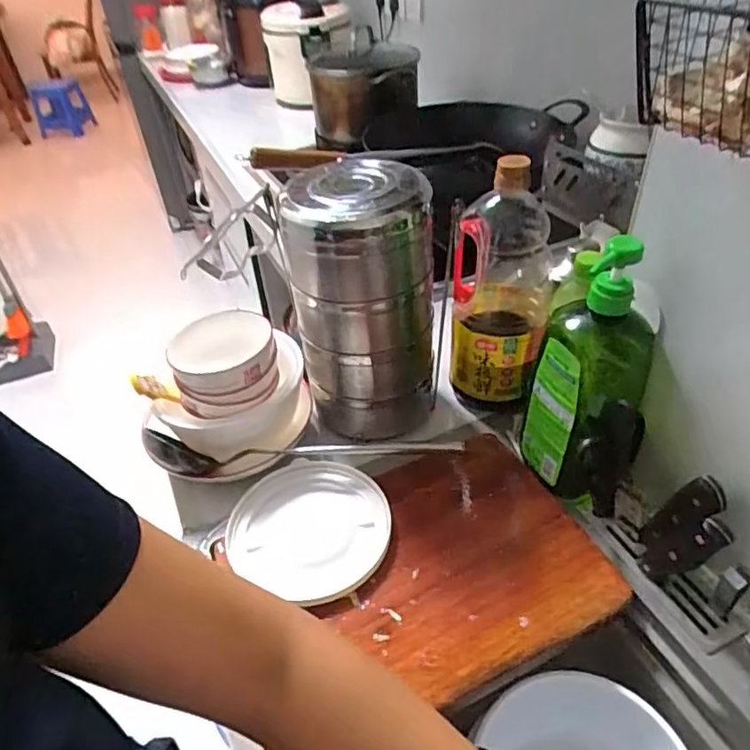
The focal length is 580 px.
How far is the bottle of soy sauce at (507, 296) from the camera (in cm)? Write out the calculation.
Opposite edges: (507, 154), (499, 409)
Real size ≈ 28.8 cm
Apparent size = sqrt((507 - 499)^2 + (409 - 154)^2) = 255 px
Depth = focal length * real size / apparent size = 580 * 28.8 / 255 = 65.5 cm
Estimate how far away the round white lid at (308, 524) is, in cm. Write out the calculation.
Opposite edges: (224, 533), (391, 533)
Real size ≈ 17.3 cm
Apparent size = 391 - 224 = 167 px
Depth = focal length * real size / apparent size = 580 * 17.3 / 167 = 60.1 cm
